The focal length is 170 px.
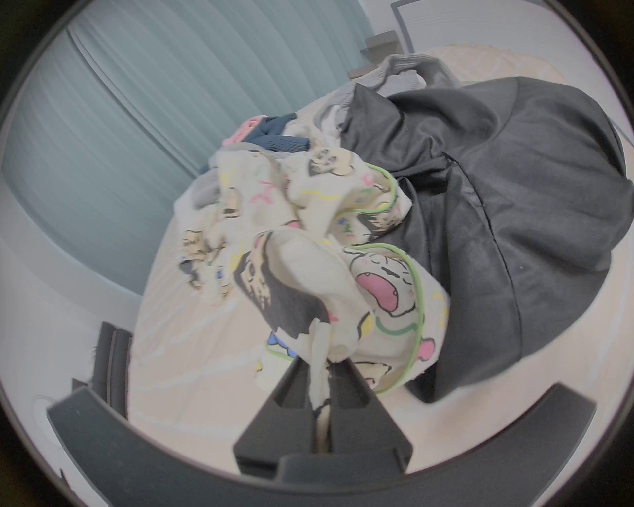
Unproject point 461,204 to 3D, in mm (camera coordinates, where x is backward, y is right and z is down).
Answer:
(-77, 82, -28)

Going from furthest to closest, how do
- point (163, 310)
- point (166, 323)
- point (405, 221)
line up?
point (163, 310)
point (166, 323)
point (405, 221)

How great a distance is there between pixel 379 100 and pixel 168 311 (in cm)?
54.0

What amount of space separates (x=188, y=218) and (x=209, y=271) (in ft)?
0.309

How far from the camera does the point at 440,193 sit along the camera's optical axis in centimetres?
11.4

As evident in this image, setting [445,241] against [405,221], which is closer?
[445,241]

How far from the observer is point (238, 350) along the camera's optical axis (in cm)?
16.4

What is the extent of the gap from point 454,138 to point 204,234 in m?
0.298

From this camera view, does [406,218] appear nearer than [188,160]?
Yes

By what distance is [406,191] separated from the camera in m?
0.133

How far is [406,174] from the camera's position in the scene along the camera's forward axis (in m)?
0.129

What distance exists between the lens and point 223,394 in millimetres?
142

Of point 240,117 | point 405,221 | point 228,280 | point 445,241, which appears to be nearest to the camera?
point 445,241

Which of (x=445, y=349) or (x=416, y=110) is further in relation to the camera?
(x=416, y=110)

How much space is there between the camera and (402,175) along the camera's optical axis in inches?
5.25

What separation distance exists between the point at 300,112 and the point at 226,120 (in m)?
0.594

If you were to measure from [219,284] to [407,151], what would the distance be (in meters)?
0.274

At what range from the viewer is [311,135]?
11.75 inches

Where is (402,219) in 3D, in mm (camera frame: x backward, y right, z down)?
(-128, 69, -27)

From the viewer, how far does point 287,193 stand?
13.2cm

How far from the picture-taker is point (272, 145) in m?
0.248

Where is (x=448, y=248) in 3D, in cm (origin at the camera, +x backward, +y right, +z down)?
(-8.3, 7.5, -0.3)

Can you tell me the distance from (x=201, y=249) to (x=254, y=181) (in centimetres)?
13.7
